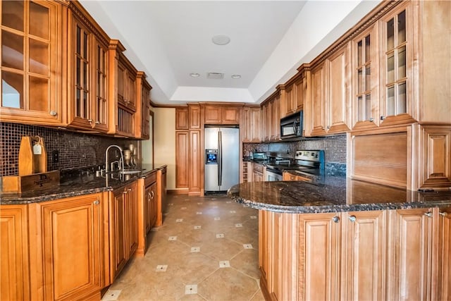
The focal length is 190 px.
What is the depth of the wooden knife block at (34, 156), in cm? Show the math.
Opposite edges: (30, 135), (30, 174)
Real size ≈ 29.1 cm
Size in pixels = 174 - 135 = 39 px
Distance from the camera = focal length · real size / size in pixels = 190 · 29.1 / 39 = 141.8 cm
